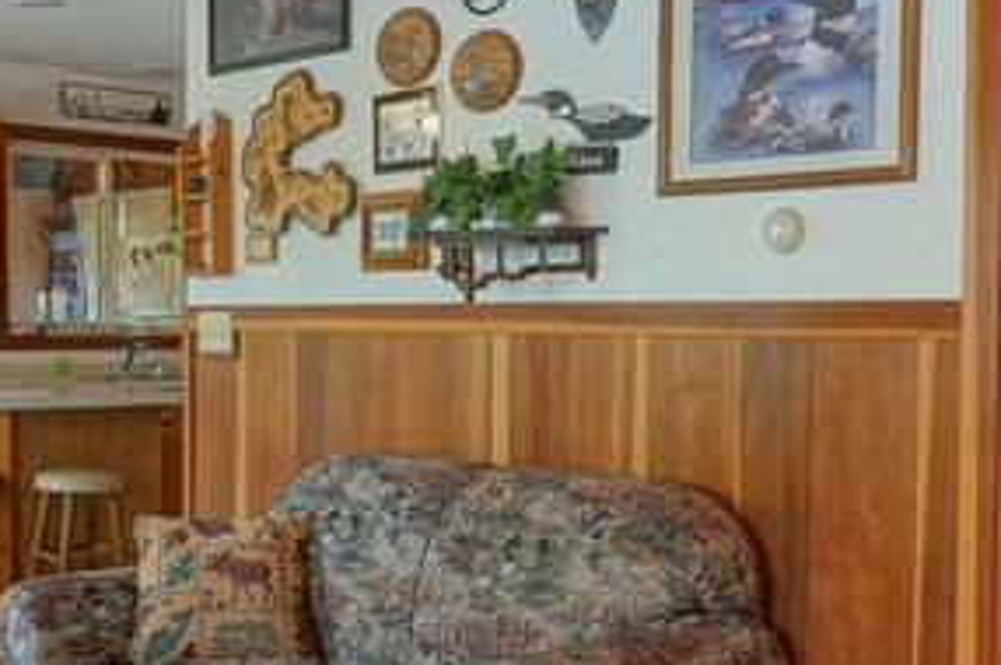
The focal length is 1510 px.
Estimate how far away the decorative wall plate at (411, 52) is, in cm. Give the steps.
Edges: (407, 6), (407, 89)
Real size ~ 20.6 cm
Apparent size = 89 - 6 = 83 px
Distance from the camera = focal length * real size / apparent size = 1510 * 20.6 / 83 = 374.8 cm
